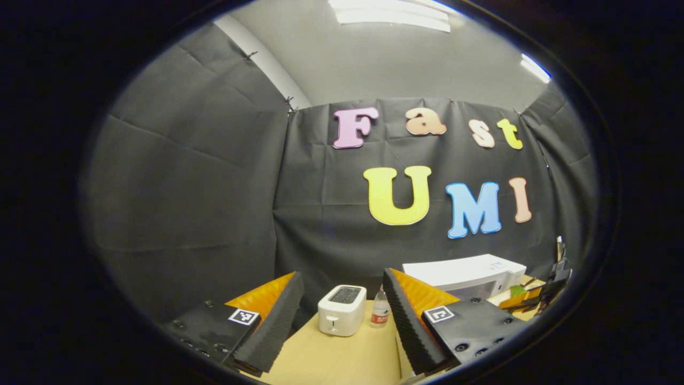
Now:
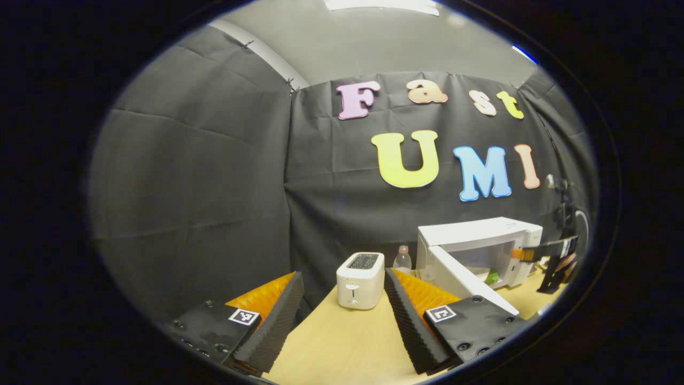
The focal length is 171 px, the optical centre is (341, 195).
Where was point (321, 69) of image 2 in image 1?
[324, 88]
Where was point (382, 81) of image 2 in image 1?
[382, 108]
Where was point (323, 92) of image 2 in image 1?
[320, 116]
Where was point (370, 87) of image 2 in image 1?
[368, 114]
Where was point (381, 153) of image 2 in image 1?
[372, 189]
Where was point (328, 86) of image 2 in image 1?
[327, 110]
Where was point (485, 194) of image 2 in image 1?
[474, 231]
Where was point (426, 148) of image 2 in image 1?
[418, 185]
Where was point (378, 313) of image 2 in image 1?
[357, 339]
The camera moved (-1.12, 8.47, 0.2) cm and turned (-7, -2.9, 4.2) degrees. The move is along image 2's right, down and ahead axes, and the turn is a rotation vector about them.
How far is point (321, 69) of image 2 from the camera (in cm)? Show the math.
Match in image 1: (324, 88)
Lens distortion: too large to triangulate
Depth ≈ 198.7 cm
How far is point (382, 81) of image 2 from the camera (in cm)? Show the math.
Match in image 1: (382, 108)
Lens distortion: too large to triangulate
Depth ≈ 94.7 cm
